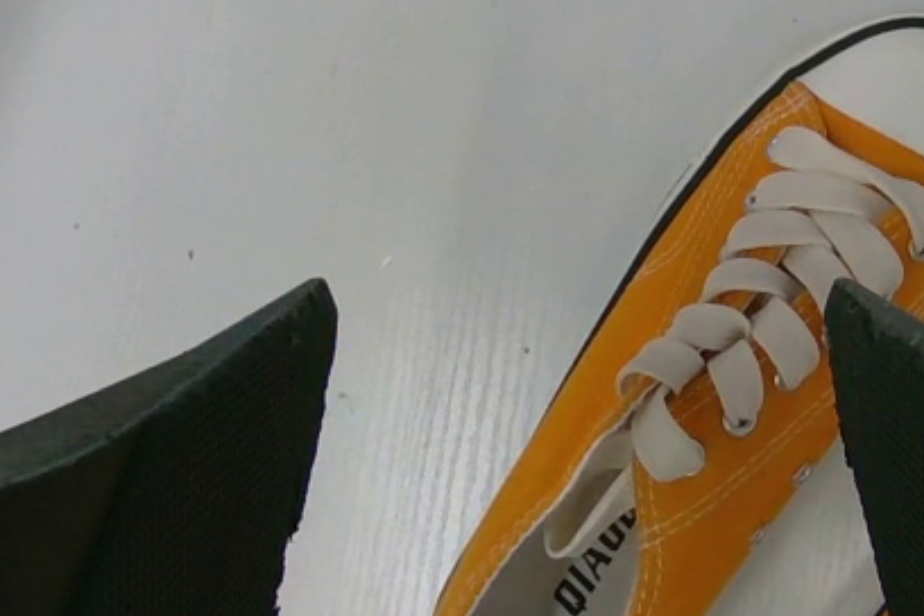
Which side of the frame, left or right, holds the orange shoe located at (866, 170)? Right
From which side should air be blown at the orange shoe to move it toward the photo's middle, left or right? Right
